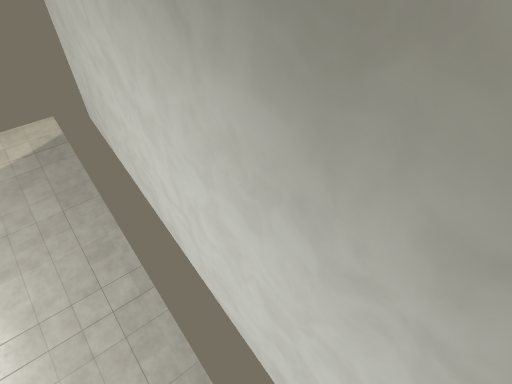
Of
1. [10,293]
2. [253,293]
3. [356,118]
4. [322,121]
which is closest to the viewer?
[356,118]

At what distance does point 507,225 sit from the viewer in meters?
0.653

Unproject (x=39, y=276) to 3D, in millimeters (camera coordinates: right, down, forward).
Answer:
(-2282, 891, 3356)

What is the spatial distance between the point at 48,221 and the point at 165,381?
2.325 meters

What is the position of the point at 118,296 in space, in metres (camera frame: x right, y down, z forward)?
(-1.422, 1.081, 3.294)

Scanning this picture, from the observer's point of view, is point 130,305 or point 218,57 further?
point 130,305

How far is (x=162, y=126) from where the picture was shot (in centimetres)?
221.8

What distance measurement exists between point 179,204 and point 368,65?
231.5cm

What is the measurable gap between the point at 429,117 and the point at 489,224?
263mm

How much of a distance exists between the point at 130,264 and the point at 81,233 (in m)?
0.746

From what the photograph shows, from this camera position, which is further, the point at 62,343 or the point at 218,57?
the point at 62,343

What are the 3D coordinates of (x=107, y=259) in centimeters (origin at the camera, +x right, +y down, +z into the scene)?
(-165.1, 75.0, 354.0)

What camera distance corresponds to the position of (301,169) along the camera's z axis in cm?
113.6

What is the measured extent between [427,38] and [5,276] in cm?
417.4

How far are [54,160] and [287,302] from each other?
13.355ft

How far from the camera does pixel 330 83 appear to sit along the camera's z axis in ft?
2.819

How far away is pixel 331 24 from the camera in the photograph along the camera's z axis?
0.776 metres

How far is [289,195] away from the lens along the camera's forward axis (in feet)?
4.195

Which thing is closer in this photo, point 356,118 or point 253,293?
point 356,118

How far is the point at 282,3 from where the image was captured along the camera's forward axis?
87.0cm

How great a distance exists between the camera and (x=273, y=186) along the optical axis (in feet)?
4.428

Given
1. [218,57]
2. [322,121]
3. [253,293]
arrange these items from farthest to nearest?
[253,293] > [218,57] > [322,121]

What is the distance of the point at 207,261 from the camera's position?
292.4 centimetres
